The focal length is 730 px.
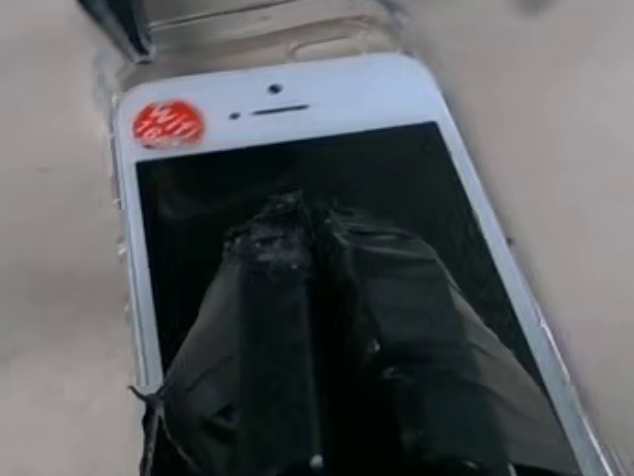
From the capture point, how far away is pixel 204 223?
11.8 centimetres

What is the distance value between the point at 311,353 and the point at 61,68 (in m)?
0.099

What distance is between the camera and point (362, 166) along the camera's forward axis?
126 millimetres

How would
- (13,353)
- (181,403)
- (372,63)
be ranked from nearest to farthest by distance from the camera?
(181,403) < (13,353) < (372,63)

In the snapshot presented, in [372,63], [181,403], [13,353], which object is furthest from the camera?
[372,63]

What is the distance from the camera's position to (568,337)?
12.3cm

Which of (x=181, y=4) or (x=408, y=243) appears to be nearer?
(x=408, y=243)

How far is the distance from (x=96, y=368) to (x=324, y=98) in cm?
6.0

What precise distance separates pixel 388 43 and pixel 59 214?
7.3 cm

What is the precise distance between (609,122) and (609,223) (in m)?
0.022

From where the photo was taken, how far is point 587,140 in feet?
0.461

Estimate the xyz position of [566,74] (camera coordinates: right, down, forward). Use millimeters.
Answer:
(49, -32, 147)

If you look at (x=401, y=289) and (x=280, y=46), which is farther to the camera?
(x=280, y=46)

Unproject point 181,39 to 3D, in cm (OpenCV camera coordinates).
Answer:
(-2.7, -4.0, 14.2)

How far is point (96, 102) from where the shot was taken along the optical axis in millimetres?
135

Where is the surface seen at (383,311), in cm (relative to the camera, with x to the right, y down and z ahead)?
(0.6, 0.7, 6.8)

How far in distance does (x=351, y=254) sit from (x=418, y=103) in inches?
2.48

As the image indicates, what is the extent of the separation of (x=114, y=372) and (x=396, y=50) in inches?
3.24

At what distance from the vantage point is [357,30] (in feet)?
0.483

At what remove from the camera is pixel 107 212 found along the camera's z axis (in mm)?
125

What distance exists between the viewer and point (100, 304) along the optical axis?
11.8cm

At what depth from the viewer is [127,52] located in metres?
0.119
